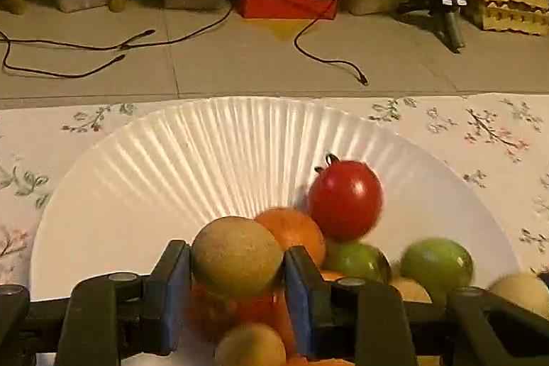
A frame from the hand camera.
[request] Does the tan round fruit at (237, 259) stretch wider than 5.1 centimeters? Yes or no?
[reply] No
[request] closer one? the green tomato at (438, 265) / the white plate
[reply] green tomato
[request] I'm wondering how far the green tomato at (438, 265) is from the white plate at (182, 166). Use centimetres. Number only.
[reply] 12.8
